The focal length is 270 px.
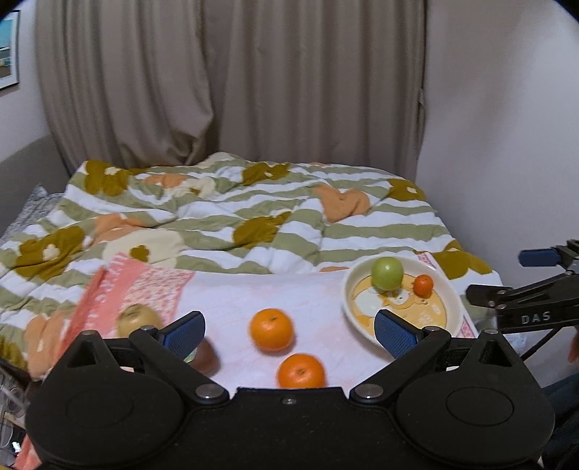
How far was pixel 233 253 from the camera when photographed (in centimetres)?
80.8

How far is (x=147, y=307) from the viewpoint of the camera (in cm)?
34.0

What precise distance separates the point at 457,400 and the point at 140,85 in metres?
1.525

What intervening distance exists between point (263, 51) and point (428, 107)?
891mm

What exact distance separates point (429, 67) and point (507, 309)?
1.414 metres

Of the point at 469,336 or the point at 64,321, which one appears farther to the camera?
the point at 64,321

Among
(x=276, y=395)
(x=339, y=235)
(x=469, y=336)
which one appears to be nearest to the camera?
(x=276, y=395)

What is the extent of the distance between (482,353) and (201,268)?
2.451 feet

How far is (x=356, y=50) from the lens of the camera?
1.054 metres

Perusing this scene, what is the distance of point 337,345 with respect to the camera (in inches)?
14.19

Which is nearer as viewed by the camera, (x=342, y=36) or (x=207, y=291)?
(x=207, y=291)

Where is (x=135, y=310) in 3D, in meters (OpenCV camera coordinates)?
(-0.214, 0.080, 0.325)

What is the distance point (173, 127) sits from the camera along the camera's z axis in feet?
3.883

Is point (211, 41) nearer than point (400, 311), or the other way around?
point (400, 311)

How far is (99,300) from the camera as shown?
39.7 cm

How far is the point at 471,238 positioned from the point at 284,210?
31.00 inches

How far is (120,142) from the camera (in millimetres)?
1180

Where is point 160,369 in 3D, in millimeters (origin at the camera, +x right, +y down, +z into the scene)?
(-38, 35, 69)

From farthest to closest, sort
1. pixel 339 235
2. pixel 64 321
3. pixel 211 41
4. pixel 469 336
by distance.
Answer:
1. pixel 211 41
2. pixel 339 235
3. pixel 64 321
4. pixel 469 336

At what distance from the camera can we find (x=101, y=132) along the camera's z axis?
3.782 feet

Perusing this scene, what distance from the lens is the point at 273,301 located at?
42.3 cm

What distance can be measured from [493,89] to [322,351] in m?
1.066

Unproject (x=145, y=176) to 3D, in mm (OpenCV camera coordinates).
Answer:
(-659, -345, 1077)
